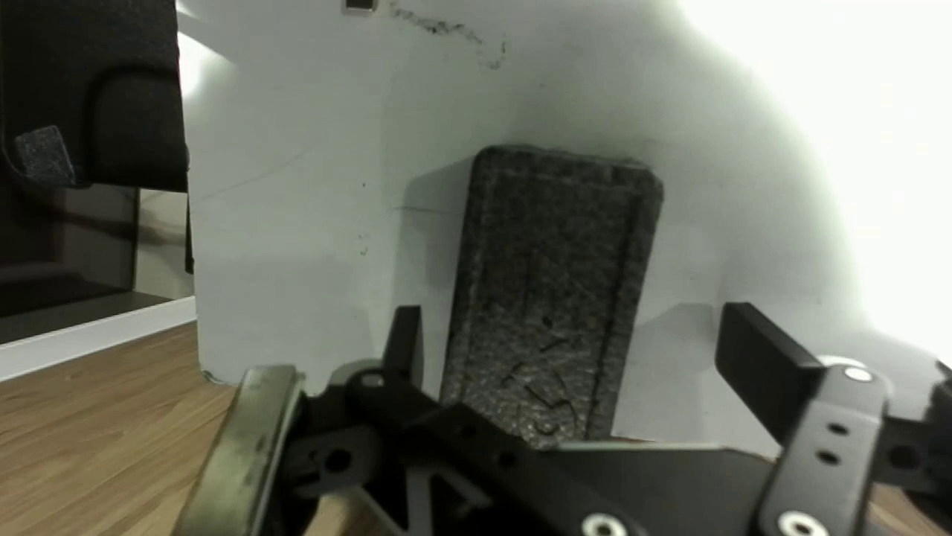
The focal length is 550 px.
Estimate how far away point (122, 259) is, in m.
1.303
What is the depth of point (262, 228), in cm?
19.5
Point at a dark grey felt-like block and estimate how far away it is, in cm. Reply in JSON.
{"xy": [563, 209], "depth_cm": 13.7}
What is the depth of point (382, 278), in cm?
18.7
